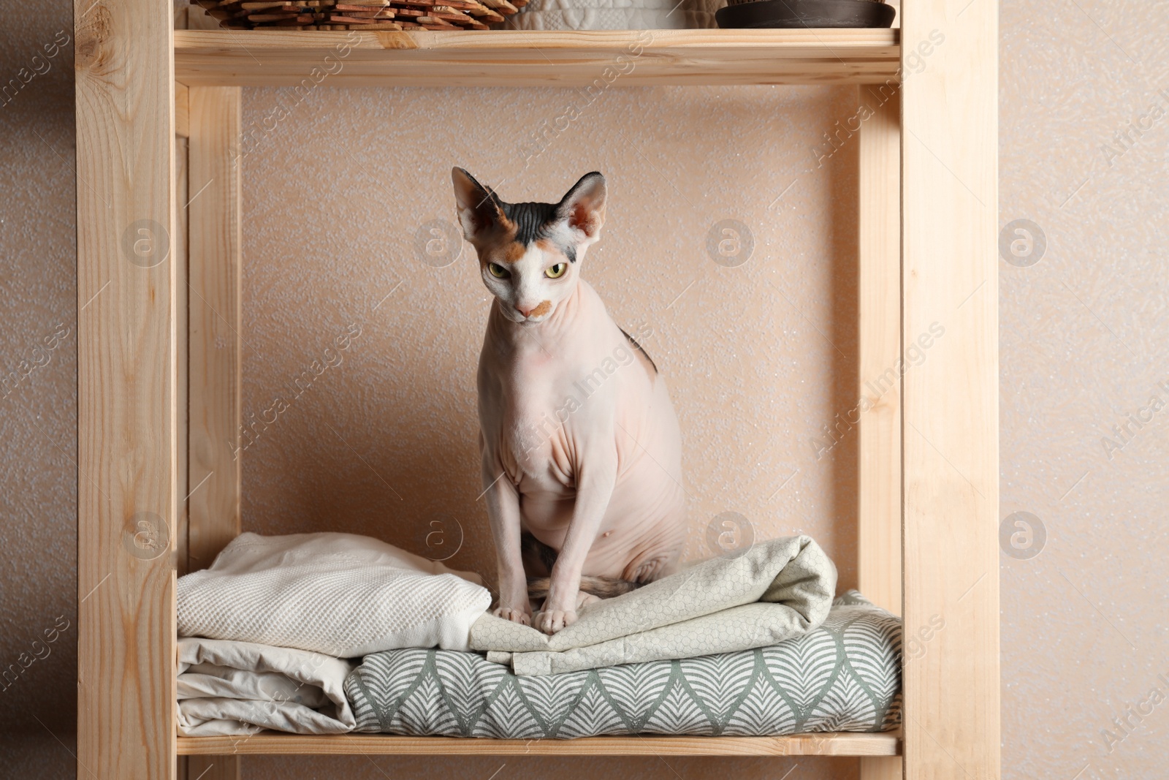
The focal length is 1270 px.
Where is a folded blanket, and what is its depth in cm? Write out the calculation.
Pixel: (649, 690)
Edge pixels: (354, 704), (897, 676)
Size in the image = √((897 - 354)² + (704 - 676)²) = 544 px
True size ≈ 44.6 cm
Depth = focal length · true size / size in the image = 1270 · 44.6 / 544 = 104.1 cm
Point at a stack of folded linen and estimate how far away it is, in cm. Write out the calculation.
Pixel: (529, 674)
Edge pixels: (184, 639), (897, 656)
Size in the image = √((897 - 184)² + (656 - 639)²) = 713 px
True size ≈ 59.5 cm
Depth = focal length · true size / size in the image = 1270 · 59.5 / 713 = 106.0 cm
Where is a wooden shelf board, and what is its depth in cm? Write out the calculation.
Pixel: (543, 58)
Edge pixels: (174, 58), (899, 58)
Size in the image = 899 - 174 = 725 px
True size ≈ 62.4 cm
Depth = focal length · true size / size in the image = 1270 · 62.4 / 725 = 109.3 cm
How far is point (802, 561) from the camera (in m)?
1.073
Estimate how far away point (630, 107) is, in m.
1.383
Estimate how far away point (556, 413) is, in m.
1.108
